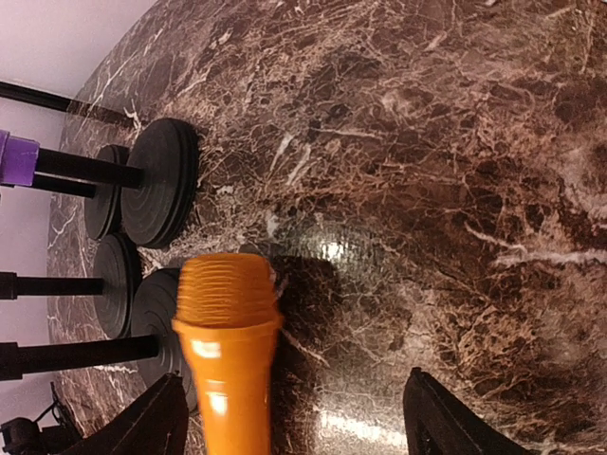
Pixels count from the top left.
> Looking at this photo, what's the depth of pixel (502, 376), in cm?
10cm.
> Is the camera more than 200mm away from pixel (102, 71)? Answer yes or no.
Yes.
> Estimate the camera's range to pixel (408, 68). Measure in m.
0.13m.
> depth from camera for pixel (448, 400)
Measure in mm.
70mm.
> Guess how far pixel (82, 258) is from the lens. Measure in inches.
16in.
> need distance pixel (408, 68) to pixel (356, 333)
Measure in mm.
124mm.
